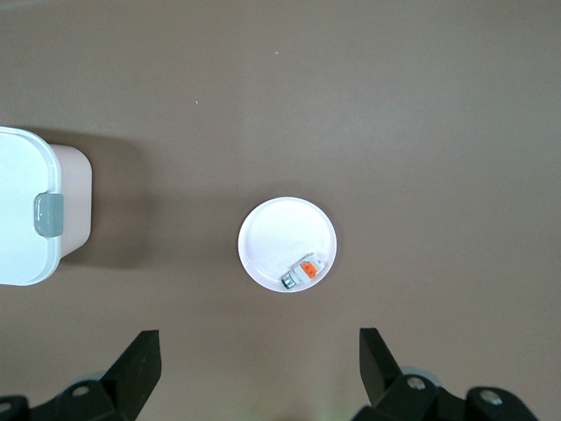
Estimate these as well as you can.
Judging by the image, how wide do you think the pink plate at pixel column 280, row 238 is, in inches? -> around 7.2 inches
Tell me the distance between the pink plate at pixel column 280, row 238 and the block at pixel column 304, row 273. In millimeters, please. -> around 79 millimeters
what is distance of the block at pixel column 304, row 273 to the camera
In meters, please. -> around 0.636 meters
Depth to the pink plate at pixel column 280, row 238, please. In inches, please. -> around 25.4 inches
